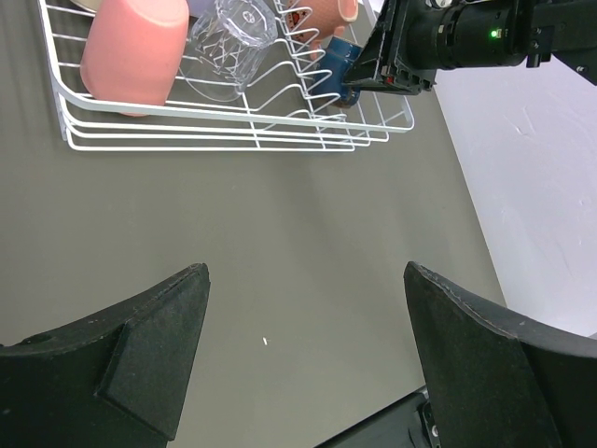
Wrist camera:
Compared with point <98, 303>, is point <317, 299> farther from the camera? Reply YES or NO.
YES

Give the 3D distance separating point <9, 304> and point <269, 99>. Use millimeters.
357 millimeters

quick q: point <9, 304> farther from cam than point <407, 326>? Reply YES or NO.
NO

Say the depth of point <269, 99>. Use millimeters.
483 millimeters

